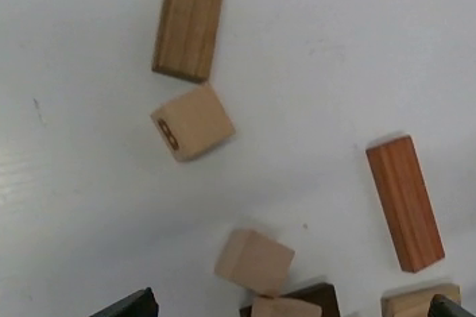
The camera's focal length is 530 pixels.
Input: If I tell someone standing where the camera is to look left of the light tan block at [193, 123] to find the dark brown block at [325, 296], is that correct advice?
Output: No.
Input: After a quarter turn clockwise of the image, which of the light tan block at [193, 123] or the dark brown block at [325, 296] lies closer to the right edge?
Output: The light tan block.
Input: Sideways bump of the light tan block at [193, 123] with the gripper: leading edge is right or left, camera view?
Output: Left.
